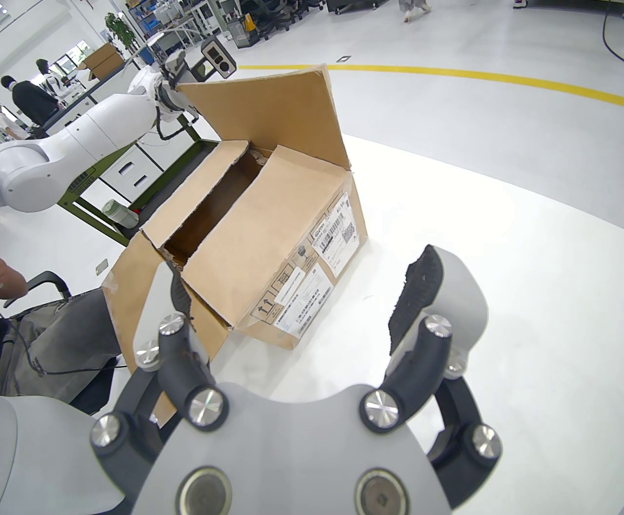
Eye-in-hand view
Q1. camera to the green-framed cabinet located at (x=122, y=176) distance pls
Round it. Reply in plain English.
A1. 165 cm from the camera.

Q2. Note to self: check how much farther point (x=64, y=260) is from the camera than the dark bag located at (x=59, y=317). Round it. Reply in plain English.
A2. Something like 146 cm.

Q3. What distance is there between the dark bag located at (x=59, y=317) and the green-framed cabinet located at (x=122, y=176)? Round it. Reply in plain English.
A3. ~143 cm

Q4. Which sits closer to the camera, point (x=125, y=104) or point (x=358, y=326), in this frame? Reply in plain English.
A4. The nearer one is point (x=358, y=326).

